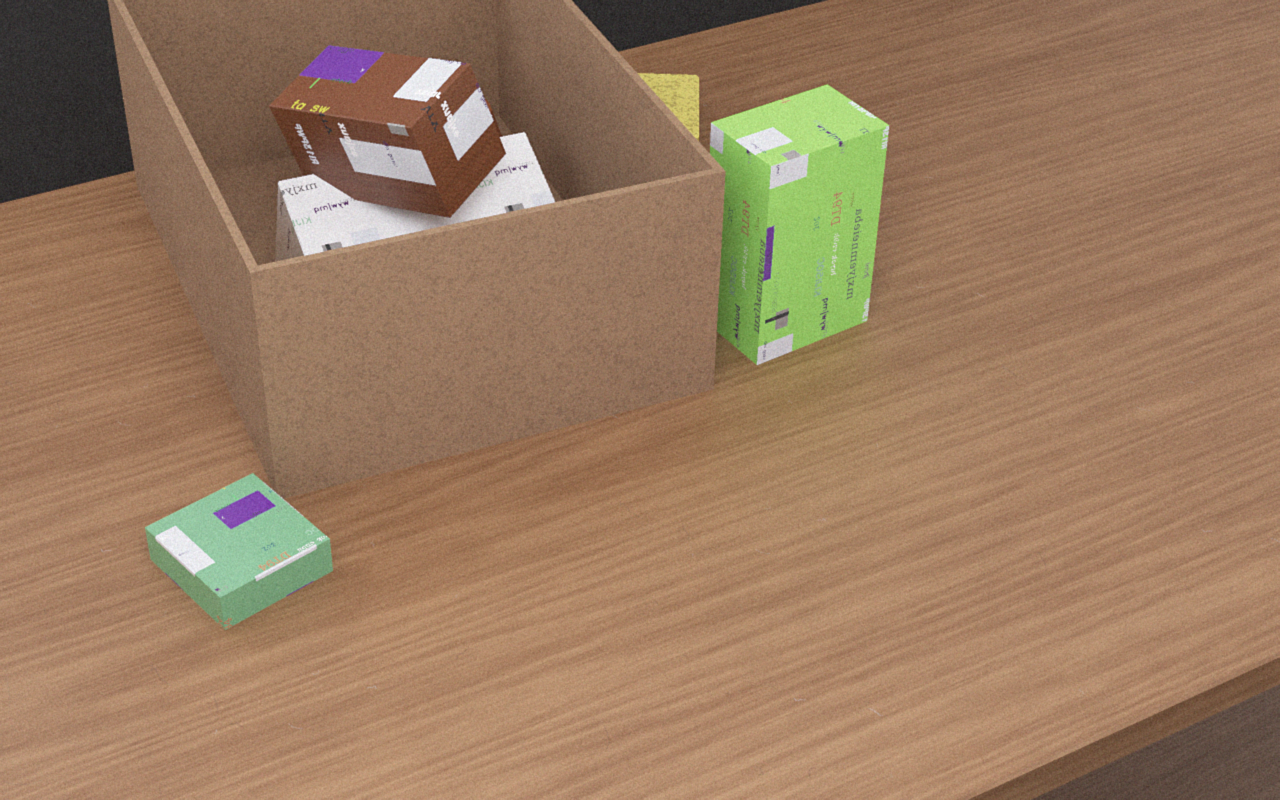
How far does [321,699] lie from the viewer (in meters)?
1.085

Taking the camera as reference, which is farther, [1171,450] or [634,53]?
[634,53]

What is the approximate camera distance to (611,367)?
1.267 meters

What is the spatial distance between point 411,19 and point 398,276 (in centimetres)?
42.0

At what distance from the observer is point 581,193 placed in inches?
57.22

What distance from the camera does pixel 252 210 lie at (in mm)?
1475

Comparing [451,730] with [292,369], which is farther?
[292,369]

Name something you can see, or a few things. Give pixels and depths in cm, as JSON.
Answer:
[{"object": "box", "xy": [390, 128], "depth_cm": 121.4}]

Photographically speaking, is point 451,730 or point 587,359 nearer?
point 451,730

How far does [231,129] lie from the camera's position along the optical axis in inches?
59.18

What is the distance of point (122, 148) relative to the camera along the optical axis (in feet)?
6.139

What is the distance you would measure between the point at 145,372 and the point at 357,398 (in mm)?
202

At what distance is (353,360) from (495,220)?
121mm

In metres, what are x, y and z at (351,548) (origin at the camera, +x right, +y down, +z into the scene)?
(-0.174, 0.090, 1.183)

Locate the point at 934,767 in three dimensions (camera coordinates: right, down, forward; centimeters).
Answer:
(15.9, 19.8, 105.5)

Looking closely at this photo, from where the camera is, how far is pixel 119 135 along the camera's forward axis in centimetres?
186.2

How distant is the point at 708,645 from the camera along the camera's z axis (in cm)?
112.4

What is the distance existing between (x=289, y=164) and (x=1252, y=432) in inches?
29.40
